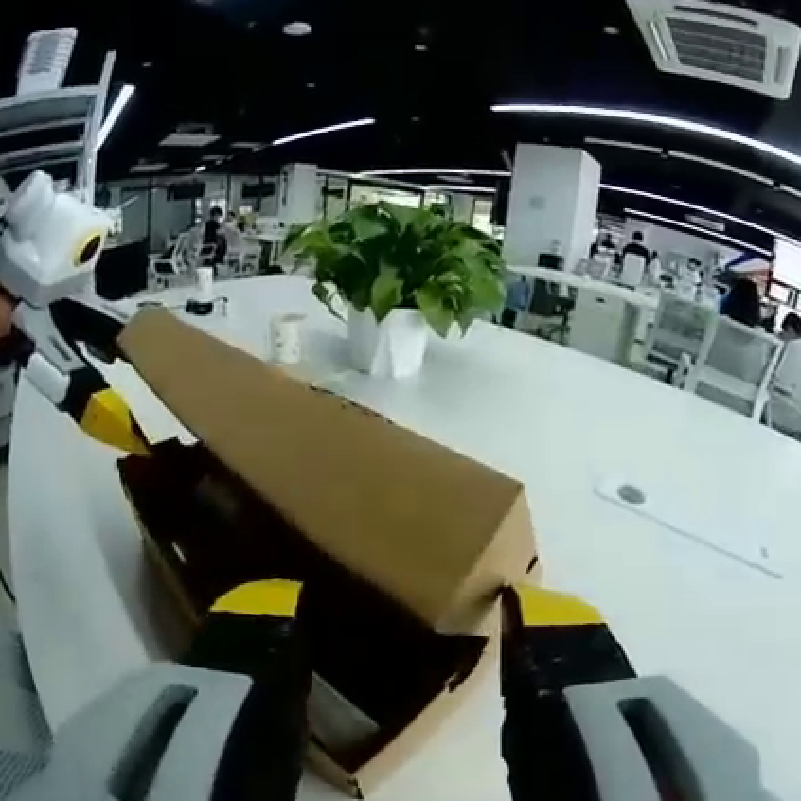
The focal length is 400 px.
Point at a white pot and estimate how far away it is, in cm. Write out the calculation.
Location: (385, 349)
Edges: (349, 343), (425, 343)
Apparent size = 425 - 349 = 76 px
Physical size ≈ 13.5 cm
Depth = focal length * physical size / apparent size = 400 * 13.5 / 76 = 71.1 cm
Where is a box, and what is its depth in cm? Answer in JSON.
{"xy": [402, 534], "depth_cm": 9.6}
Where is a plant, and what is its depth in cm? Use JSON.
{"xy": [391, 258], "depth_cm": 58.8}
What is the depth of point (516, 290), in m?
4.00
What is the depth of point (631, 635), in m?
0.25
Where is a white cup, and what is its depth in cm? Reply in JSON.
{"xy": [284, 326], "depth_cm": 70.2}
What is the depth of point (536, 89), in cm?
304.5
